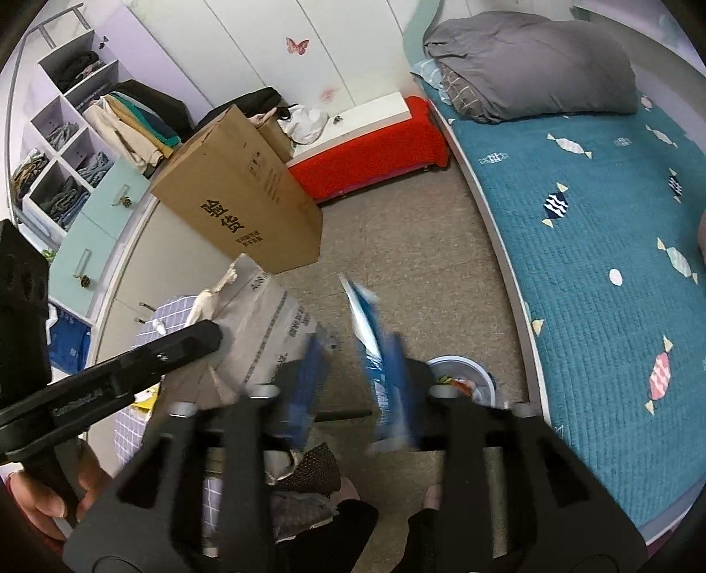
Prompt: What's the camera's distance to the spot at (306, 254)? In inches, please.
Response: 53.7

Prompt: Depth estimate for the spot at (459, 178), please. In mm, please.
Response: 1276

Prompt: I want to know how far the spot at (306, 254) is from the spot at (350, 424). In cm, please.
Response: 83.5

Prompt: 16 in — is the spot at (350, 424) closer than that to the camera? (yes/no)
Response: no

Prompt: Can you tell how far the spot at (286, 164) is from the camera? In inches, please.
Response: 51.7

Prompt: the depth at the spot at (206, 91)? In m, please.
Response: 1.152

